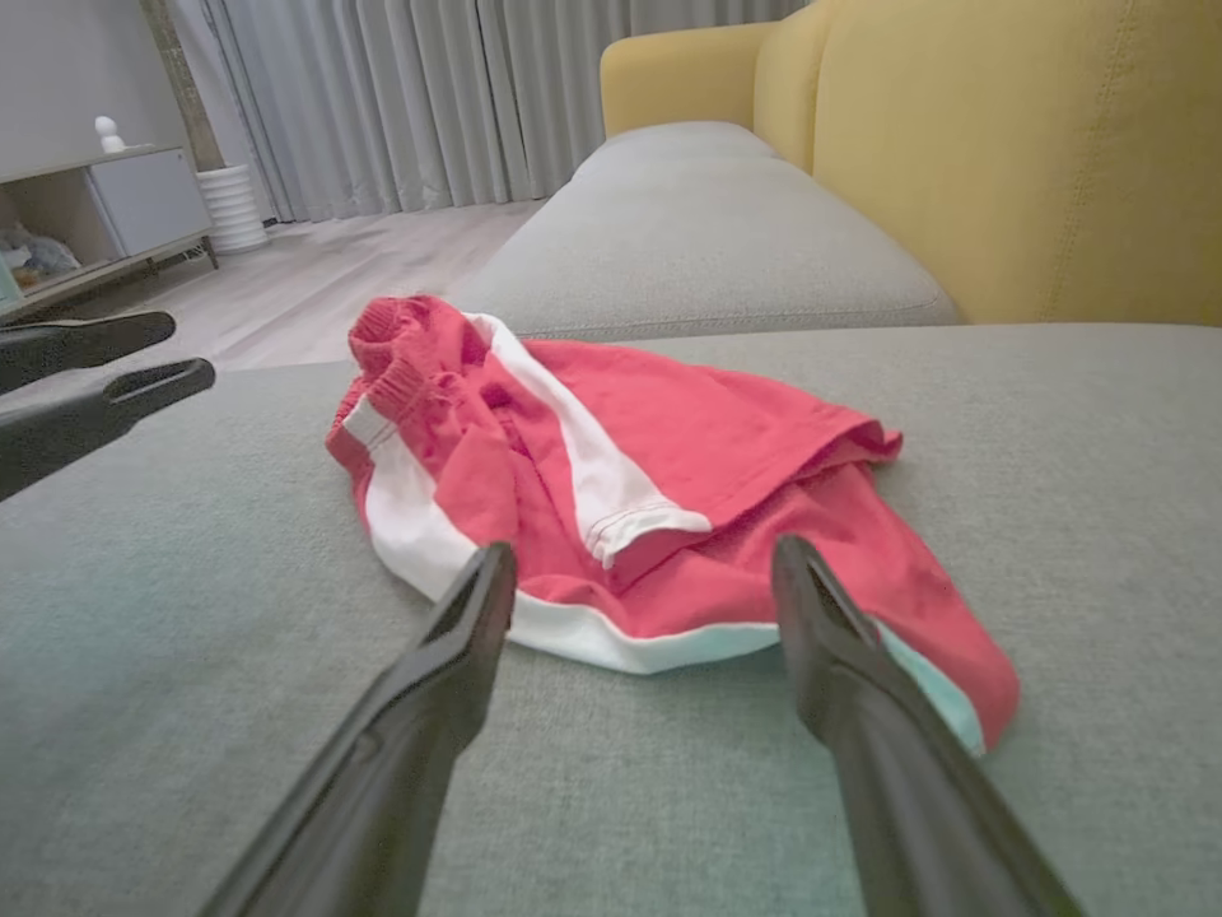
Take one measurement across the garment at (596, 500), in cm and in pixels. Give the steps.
Real size ~ 24.9 cm
Edges: (328, 436), (953, 587)
Size in pixels = sqrt((953 - 328)**2 + (587 - 436)**2) = 643 px
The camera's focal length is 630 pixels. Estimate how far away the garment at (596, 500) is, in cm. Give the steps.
Distance = focal length * real size / size in pixels = 630 * 24.9 / 643 = 24.4 cm
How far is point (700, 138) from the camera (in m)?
1.849
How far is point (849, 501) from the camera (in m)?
0.223
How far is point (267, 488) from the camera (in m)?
0.304
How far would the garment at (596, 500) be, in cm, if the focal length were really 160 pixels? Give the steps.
Distance = focal length * real size / size in pixels = 160 * 24.9 / 643 = 6.2 cm
